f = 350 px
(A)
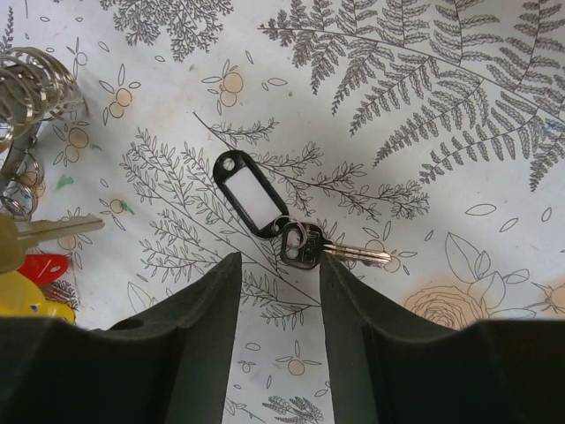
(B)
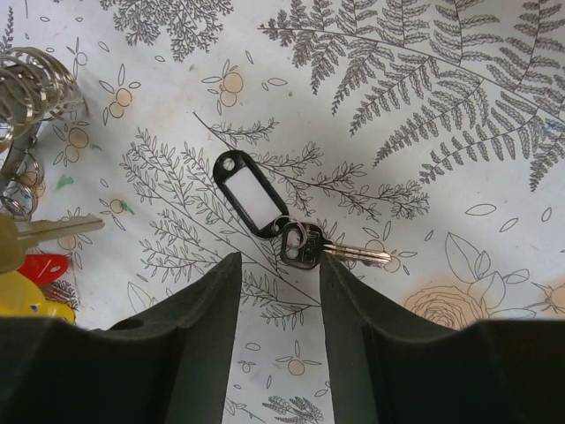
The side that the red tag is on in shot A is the left.
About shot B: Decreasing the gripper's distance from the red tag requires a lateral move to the left.
